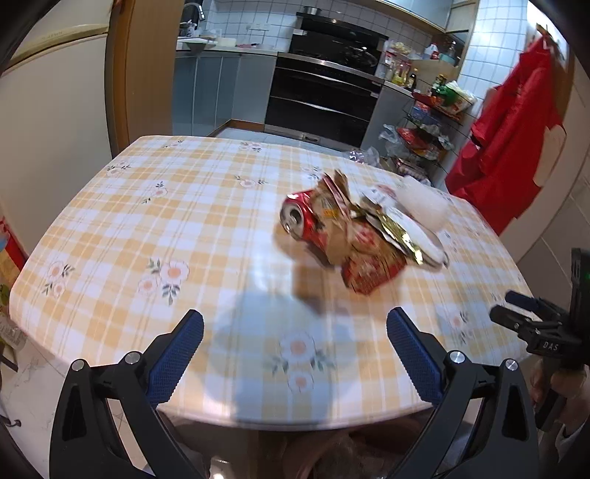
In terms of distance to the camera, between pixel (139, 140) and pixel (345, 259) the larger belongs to pixel (139, 140).
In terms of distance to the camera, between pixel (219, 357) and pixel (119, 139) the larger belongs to pixel (119, 139).
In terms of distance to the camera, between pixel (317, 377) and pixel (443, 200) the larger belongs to pixel (443, 200).
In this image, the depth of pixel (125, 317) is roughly 19.5 centimeters.
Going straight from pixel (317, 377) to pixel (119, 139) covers 91.9 centimeters.
